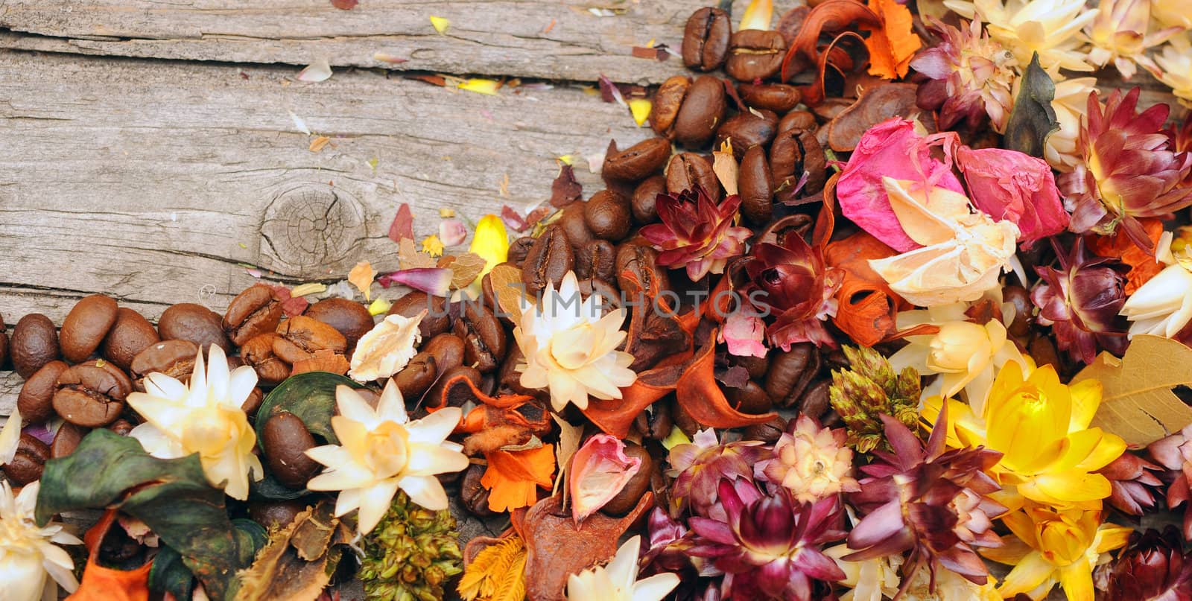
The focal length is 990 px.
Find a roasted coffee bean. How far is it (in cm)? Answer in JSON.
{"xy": [289, 450], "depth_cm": 14.2}
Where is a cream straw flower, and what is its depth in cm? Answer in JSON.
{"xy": [387, 454], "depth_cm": 13.8}
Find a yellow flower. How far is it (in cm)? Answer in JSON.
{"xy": [1041, 436], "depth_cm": 14.5}
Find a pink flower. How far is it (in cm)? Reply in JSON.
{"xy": [895, 164], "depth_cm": 15.6}
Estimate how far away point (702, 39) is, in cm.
17.6
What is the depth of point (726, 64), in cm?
17.8
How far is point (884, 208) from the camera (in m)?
0.156
